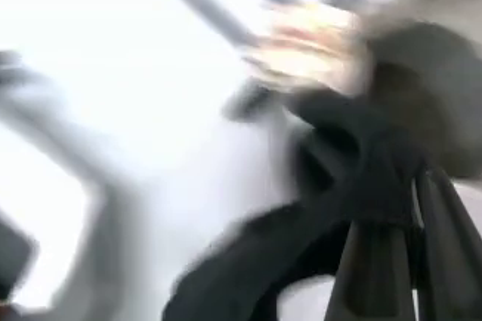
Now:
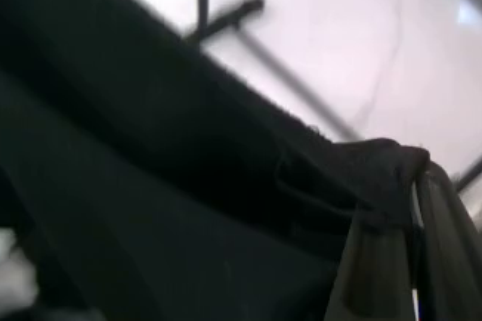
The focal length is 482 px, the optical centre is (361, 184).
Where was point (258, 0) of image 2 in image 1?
out of view
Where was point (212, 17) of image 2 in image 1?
out of view
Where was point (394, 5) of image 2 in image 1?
out of view
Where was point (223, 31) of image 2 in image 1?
out of view
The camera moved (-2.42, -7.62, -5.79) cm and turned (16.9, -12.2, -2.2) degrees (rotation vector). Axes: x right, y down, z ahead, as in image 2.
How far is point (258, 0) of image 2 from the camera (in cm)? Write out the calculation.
Match in image 1: out of view, so can't triangulate
Depth ≈ 127.2 cm
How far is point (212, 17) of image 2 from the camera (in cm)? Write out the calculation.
Match in image 1: out of view, so can't triangulate
Depth ≈ 121.3 cm
